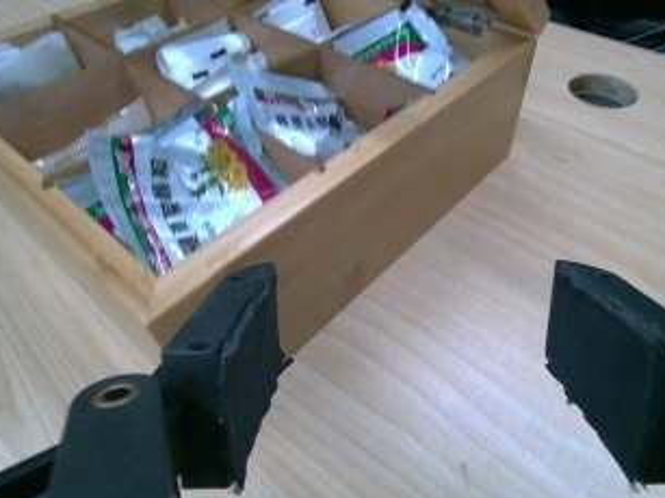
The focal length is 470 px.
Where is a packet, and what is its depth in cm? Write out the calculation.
Location: (180, 180)
Edge pixels: (107, 212), (242, 142)
Size in the image = √((242 - 107)² + (212 - 142)²) = 152 px
Real size ≈ 5.6 cm
Distance from the camera = focal length × real size / size in the image = 470 × 5.6 / 152 = 17.3 cm
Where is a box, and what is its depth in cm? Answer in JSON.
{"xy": [360, 204], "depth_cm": 18.9}
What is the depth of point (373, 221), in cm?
20.3
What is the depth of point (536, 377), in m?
0.199
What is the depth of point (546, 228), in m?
0.256
